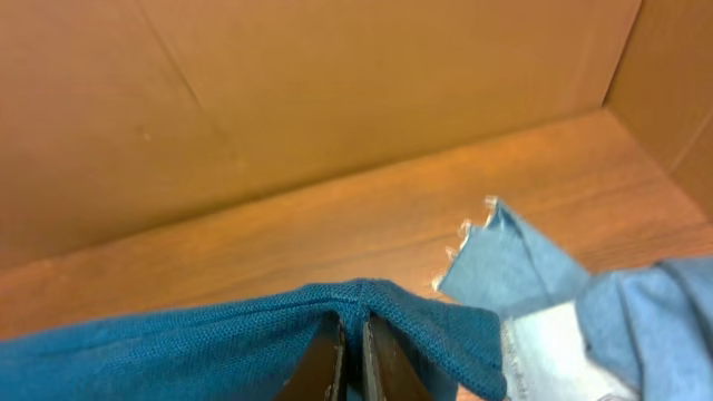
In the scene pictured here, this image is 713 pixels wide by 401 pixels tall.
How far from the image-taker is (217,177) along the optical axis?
63.5 cm

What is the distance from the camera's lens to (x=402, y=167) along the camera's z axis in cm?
67.4

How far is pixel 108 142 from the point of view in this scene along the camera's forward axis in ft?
1.756

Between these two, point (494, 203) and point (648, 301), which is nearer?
point (648, 301)

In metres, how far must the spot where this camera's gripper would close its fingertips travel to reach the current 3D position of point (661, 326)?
0.449

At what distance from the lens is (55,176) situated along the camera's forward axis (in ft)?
1.851

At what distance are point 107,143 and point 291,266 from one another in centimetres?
33.7

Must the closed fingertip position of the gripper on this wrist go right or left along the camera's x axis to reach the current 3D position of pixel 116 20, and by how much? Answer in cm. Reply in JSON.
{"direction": "left", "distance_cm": 27.3}

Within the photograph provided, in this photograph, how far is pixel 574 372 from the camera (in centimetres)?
42.0

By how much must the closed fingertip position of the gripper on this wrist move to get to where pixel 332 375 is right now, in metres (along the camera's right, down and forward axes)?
(-0.003, -0.005, -0.033)

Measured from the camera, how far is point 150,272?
2.156 ft

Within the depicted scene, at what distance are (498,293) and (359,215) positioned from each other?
0.254m

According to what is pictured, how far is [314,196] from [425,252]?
231 mm

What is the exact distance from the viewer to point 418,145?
26.16 inches

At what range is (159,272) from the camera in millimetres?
653

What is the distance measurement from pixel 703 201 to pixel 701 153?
7.1cm

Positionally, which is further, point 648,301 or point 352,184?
point 352,184

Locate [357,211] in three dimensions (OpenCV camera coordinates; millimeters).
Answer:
(7, 22, 643)

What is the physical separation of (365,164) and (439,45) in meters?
0.247

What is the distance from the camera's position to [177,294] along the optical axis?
2.036 feet

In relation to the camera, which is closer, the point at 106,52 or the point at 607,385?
the point at 607,385

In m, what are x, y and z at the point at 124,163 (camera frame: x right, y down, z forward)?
(-0.365, -0.056, 0.572)

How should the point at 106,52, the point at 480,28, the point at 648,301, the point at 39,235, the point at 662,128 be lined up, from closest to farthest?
the point at 648,301, the point at 106,52, the point at 480,28, the point at 662,128, the point at 39,235

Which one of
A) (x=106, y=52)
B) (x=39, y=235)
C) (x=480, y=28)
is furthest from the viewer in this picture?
(x=39, y=235)

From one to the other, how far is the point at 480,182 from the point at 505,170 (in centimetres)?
4.8

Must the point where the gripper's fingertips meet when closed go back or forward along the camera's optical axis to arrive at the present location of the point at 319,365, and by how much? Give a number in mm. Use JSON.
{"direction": "back", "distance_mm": 31}

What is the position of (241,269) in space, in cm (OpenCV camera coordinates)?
(-19.4, 12.2, 62.4)
